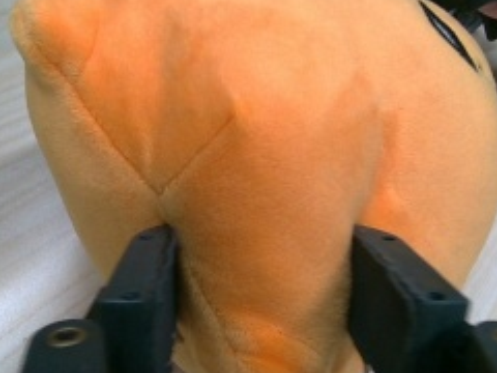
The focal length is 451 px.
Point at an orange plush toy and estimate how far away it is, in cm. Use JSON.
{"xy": [264, 147], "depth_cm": 8.0}
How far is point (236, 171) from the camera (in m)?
0.082
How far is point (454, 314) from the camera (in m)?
0.070
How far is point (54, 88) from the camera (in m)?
0.093
